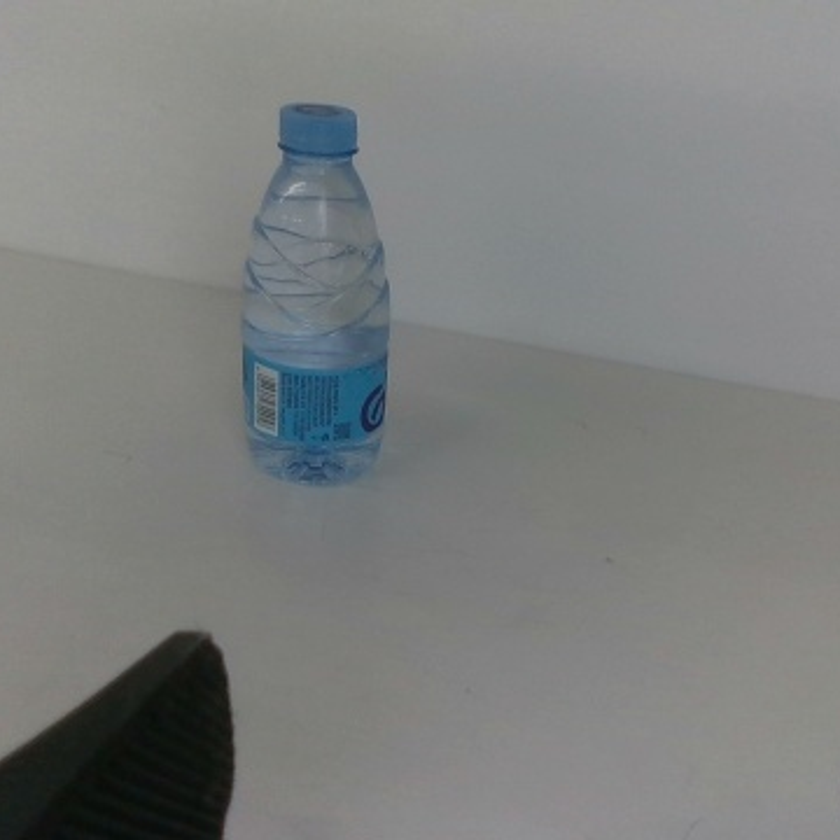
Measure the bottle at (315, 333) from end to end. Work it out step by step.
Physical span ≈ 16.5 cm
Opposite edges: (315, 106), (315, 484)
Span in pixels = 484 − 106 = 378 px
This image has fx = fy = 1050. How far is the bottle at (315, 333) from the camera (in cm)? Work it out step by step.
Distance from the camera = focal length × physical span / span in pixels = 1050 × 16.5 / 378 = 45.8 cm
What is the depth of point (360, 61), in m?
0.609
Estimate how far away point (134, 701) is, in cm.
9.6
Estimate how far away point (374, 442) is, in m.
0.491
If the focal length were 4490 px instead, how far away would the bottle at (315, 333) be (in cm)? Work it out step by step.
Distance from the camera = focal length × physical span / span in pixels = 4490 × 16.5 / 378 = 196.0 cm
